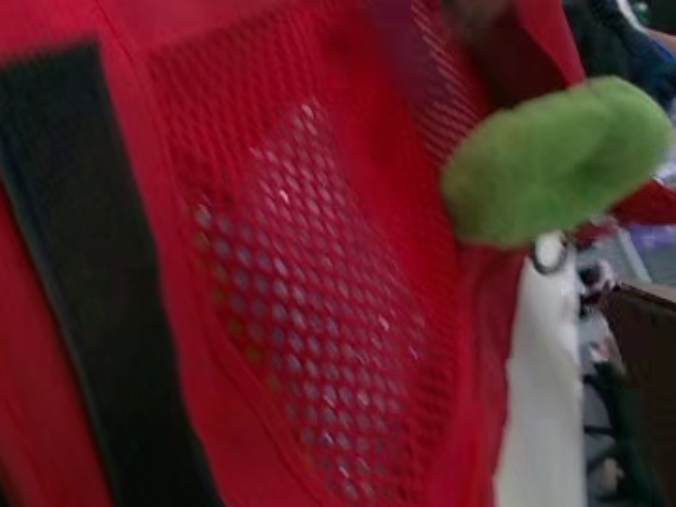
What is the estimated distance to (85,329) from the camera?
74 mm

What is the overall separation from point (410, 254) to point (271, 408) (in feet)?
0.27

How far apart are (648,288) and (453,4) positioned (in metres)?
0.19

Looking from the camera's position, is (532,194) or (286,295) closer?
(286,295)

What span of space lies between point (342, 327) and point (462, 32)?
161mm

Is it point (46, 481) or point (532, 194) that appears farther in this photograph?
point (532, 194)

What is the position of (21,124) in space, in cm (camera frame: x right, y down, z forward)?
(-3.2, -1.3, 7.3)

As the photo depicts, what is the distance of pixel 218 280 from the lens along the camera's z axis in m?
0.11

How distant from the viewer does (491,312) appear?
23.7 centimetres

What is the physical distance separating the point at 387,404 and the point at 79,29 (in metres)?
0.09

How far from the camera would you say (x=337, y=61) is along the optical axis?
190mm

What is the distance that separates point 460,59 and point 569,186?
0.07 m

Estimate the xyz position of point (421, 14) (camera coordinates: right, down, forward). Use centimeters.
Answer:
(2.8, -8.1, 24.9)

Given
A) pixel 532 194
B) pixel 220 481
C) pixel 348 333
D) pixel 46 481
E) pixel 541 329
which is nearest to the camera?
pixel 46 481

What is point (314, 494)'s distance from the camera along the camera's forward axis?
0.11 m

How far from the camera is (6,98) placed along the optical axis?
0.237 feet

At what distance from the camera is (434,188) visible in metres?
0.22

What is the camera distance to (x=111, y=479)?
2.89 inches

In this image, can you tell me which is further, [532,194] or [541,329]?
[541,329]

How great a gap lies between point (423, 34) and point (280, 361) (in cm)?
16.0

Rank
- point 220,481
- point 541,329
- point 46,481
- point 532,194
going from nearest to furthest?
point 46,481 < point 220,481 < point 532,194 < point 541,329

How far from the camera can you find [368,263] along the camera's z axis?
6.22 inches

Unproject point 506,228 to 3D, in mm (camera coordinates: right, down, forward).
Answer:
(50, -8, 224)
